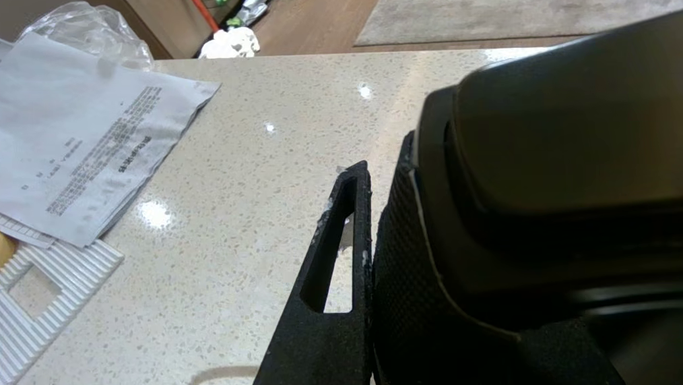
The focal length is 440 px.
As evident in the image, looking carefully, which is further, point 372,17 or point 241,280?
point 372,17

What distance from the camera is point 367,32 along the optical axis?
6.653 ft

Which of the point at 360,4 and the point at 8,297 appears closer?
the point at 8,297

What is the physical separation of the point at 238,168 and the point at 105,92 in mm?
301

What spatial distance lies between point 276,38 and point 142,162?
2.03m

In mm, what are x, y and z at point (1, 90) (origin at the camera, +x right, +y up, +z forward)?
(-437, 132, 590)

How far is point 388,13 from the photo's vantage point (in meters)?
2.06

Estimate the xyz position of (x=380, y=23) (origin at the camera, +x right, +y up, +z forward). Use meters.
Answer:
(0.186, 0.791, 2.033)

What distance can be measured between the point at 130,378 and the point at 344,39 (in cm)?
196.5

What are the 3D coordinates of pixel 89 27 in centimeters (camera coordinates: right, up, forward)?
(-36.0, 23.6, 64.9)

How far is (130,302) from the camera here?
1.197 feet

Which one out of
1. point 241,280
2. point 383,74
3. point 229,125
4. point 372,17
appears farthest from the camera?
point 372,17

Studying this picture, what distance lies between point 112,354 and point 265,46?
7.232 ft

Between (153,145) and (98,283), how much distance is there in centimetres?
17.2

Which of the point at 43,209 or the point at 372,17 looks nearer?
the point at 43,209

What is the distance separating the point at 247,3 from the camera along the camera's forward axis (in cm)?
264.8

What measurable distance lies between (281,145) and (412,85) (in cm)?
13.3

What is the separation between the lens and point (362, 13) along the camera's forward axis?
2151 millimetres

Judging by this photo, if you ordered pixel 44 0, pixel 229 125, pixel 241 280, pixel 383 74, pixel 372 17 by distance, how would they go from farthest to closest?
pixel 44 0 > pixel 372 17 > pixel 229 125 > pixel 383 74 > pixel 241 280

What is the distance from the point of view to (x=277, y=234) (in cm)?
34.8

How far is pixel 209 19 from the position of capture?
7.911ft

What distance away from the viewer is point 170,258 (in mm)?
378

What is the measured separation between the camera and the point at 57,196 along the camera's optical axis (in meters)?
0.50
